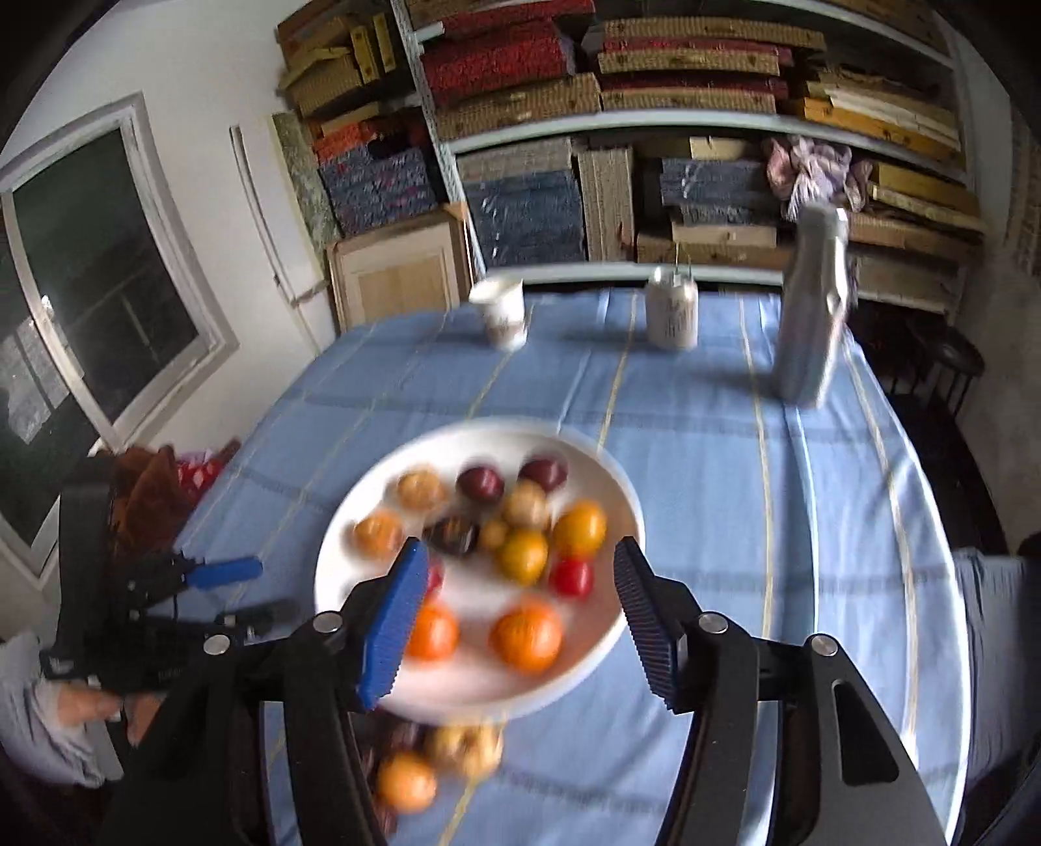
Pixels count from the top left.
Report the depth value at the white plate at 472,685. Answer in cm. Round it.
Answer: 23 centimetres
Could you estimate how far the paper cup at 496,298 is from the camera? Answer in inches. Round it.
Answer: 19 inches
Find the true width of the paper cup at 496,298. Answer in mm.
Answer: 59 millimetres
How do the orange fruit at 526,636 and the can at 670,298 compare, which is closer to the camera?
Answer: the orange fruit
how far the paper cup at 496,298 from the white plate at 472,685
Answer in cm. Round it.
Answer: 44 centimetres
